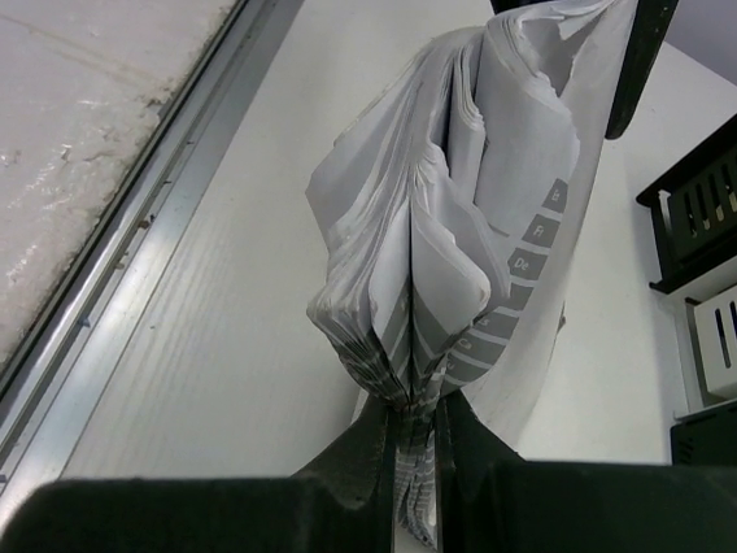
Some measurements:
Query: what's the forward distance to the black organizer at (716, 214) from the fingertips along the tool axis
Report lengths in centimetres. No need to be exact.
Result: Around 25 centimetres forward.
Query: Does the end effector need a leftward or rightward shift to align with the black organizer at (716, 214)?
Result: right
